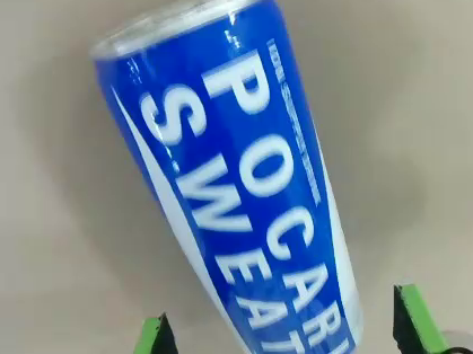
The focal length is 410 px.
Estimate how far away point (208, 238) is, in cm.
10.7
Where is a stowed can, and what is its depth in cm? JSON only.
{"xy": [199, 78], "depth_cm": 8.4}
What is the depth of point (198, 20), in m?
0.080
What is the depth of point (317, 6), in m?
0.131
